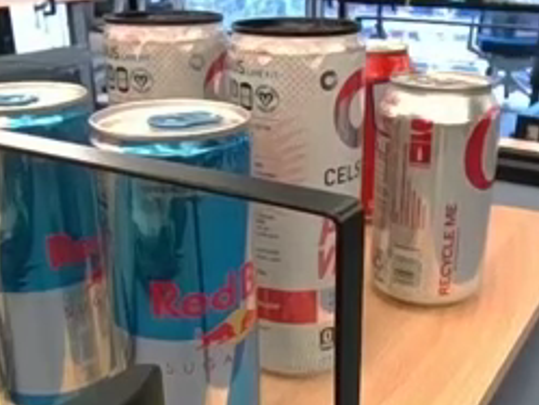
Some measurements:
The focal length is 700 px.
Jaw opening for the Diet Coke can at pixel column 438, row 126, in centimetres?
The Diet Coke can at pixel column 438, row 126: about 5.8 cm.

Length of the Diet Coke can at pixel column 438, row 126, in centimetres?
12.5 cm end to end.

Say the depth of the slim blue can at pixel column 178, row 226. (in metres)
0.218 m or so.

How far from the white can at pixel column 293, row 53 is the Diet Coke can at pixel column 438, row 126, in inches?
Close to 4.4 in.

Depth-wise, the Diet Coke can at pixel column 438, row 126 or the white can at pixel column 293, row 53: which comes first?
The white can is closest.

